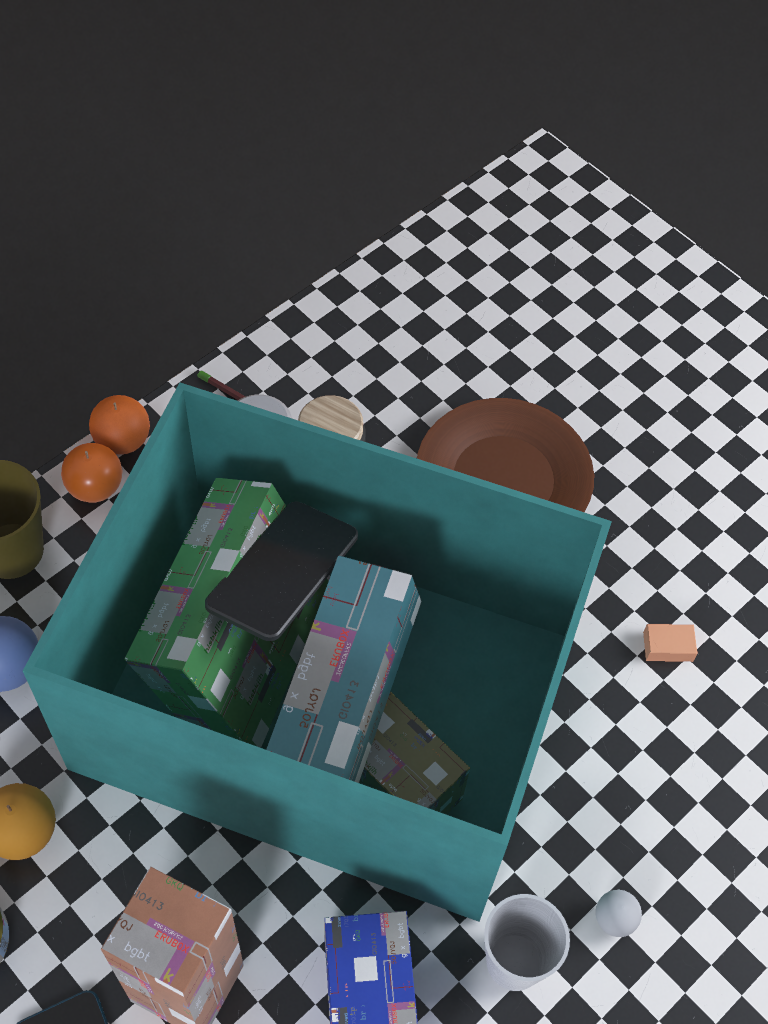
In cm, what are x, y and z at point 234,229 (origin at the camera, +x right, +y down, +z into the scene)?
(-27.0, -51.0, 250.9)

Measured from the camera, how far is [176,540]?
1.363m

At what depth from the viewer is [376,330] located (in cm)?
155.5

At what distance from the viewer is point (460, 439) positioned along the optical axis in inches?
58.04

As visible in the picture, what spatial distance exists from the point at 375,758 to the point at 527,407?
0.460 meters

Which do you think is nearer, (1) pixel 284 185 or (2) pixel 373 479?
(2) pixel 373 479

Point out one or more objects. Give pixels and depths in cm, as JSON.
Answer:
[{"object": "cup", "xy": [525, 941], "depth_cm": 121.2}, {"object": "box", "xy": [174, 951], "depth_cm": 102.0}]

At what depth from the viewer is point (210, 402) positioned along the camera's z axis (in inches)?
48.70

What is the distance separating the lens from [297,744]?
1150 mm

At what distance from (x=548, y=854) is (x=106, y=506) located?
0.562 metres

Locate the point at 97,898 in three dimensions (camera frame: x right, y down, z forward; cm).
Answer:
(-25.2, 34.0, 122.2)

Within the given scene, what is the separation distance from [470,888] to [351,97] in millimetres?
1906

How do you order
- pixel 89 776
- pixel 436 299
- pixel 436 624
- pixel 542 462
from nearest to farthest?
pixel 89 776, pixel 436 624, pixel 542 462, pixel 436 299

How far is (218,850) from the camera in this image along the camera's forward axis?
4.094ft

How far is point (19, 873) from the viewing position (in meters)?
1.231

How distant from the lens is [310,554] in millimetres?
1223

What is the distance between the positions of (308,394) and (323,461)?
0.882 ft

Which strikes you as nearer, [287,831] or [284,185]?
[287,831]
